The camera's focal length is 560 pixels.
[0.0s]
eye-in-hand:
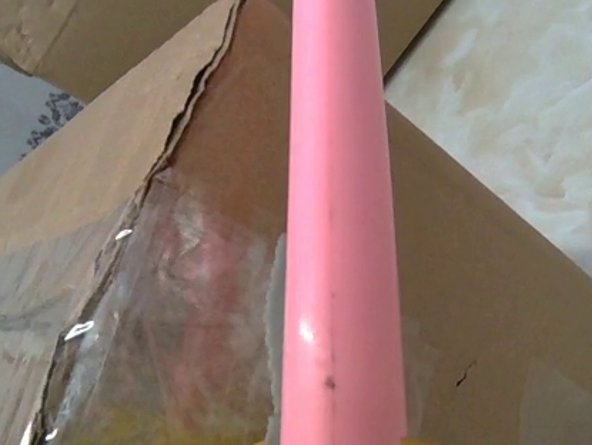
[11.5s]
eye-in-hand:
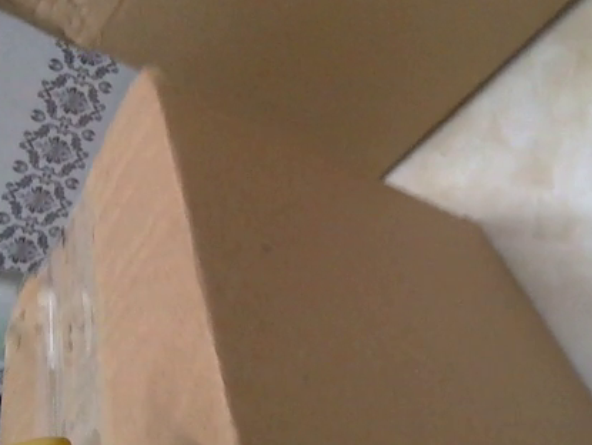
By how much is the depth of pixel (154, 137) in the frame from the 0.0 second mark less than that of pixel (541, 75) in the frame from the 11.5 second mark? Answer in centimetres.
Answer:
16.4 centimetres
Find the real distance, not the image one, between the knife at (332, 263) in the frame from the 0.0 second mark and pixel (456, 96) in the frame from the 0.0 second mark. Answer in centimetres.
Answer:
26.5 centimetres
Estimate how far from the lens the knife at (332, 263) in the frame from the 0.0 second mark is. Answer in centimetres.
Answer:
5.9 centimetres
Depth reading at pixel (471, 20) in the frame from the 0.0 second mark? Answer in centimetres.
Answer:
31.8 centimetres
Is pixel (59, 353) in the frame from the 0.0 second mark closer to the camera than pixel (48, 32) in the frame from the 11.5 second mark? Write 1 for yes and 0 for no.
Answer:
1
